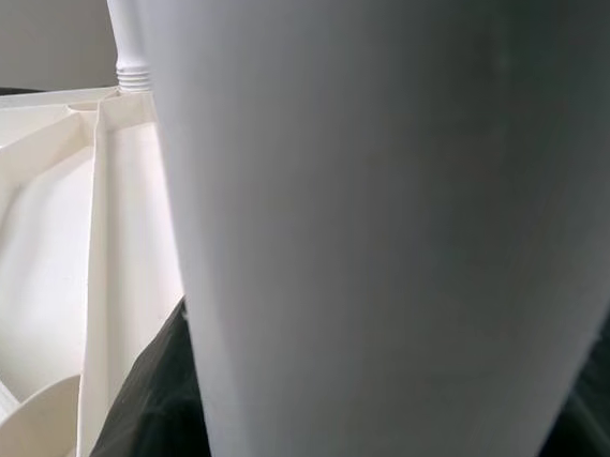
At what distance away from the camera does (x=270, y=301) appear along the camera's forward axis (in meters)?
0.06

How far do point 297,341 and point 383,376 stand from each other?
0.043ft

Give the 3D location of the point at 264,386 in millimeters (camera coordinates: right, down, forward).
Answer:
(-6, 23, 64)

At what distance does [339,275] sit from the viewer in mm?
58

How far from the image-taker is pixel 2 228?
12.89 inches

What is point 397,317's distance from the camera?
0.06 meters

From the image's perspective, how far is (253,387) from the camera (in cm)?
6.4

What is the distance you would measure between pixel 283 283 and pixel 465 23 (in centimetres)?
3.7

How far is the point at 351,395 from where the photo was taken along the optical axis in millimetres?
63

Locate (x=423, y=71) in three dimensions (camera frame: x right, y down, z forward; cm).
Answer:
(1.3, -1.7, 4.7)

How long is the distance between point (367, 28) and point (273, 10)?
0.01 m

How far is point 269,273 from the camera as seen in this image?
2.33 inches

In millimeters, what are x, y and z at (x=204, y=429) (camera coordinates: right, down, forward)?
(-15, 31, 66)

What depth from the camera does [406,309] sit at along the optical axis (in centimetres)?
5.8

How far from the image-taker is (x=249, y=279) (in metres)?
0.06

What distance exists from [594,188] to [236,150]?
45 mm

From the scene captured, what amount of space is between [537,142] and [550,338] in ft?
0.09

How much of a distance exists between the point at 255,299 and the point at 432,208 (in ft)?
0.09
